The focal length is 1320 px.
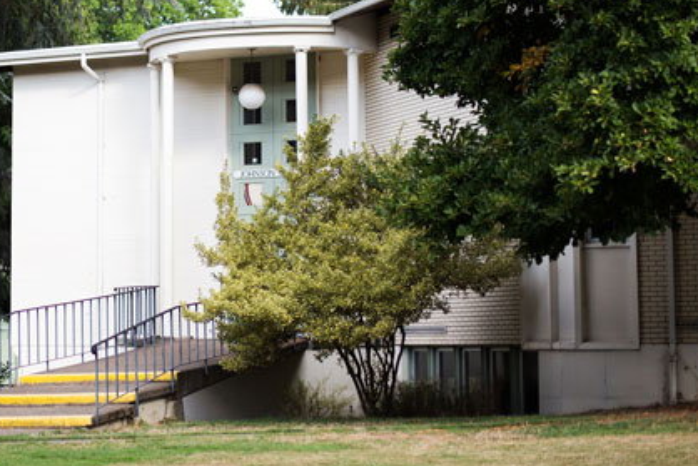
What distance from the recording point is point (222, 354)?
17.9m

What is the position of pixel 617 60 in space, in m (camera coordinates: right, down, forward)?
(2.34, -1.50, 11.61)

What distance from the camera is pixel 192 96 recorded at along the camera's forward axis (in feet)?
70.3

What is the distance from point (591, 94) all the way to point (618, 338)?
5.78 meters

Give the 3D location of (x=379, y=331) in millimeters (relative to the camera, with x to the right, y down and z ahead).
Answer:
(353, 1130, 15192)

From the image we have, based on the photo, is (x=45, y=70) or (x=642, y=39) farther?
(x=45, y=70)

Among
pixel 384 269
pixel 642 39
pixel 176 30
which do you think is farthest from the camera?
pixel 176 30

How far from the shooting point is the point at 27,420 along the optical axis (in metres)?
15.0

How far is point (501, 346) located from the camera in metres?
17.9

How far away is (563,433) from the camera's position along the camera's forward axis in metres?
12.0

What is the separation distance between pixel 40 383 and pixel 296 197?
168 inches

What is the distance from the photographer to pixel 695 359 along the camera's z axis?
1591cm

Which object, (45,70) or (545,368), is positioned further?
(45,70)

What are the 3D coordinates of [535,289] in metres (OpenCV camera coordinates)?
(2.42, 0.74, 17.29)

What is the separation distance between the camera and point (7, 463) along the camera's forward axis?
1116 cm

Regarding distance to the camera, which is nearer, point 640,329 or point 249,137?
point 640,329

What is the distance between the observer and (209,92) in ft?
70.1

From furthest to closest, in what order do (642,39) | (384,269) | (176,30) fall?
(176,30)
(384,269)
(642,39)

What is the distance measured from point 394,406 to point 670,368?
3544mm

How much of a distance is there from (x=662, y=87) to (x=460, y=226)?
2.36m

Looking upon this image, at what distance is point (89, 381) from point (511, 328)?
562 cm

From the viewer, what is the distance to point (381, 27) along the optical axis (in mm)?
20029

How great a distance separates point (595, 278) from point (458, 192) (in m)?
4.46
